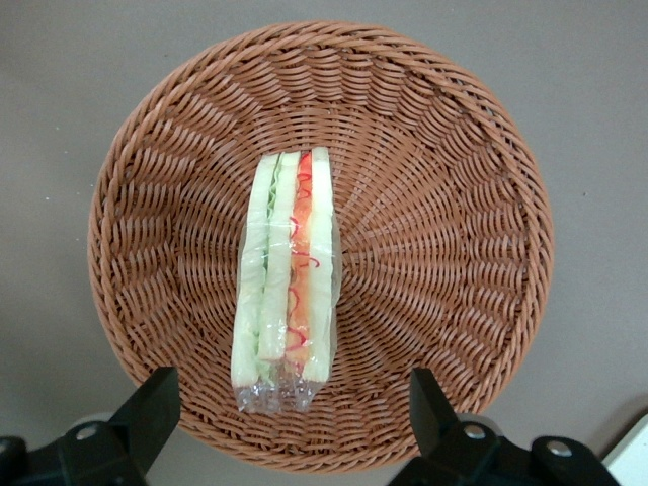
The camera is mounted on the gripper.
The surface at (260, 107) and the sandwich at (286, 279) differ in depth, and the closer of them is the sandwich at (286, 279).
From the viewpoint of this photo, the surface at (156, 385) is 5.1 inches away.
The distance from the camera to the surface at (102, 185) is 9.4 inches.
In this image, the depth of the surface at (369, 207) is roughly 10.9 inches.
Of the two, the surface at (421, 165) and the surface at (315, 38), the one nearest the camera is the surface at (315, 38).
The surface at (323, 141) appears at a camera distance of 10.7 inches.
